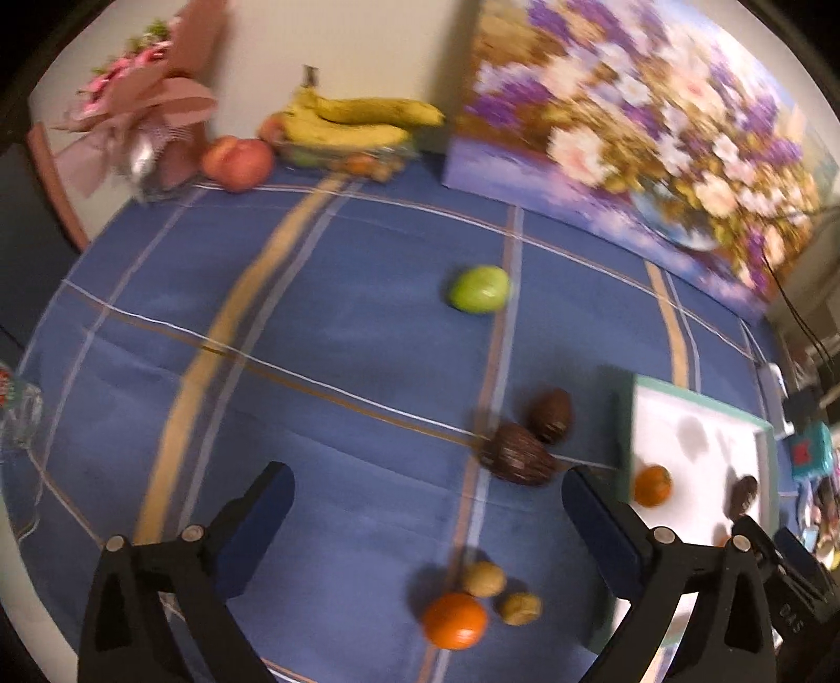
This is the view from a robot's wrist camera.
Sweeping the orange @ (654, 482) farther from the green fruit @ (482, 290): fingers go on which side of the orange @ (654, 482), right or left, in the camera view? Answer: left
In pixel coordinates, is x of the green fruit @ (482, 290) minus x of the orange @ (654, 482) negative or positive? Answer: negative
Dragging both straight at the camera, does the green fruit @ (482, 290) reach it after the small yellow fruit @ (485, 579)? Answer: yes
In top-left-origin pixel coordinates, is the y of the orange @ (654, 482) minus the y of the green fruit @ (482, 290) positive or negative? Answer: positive
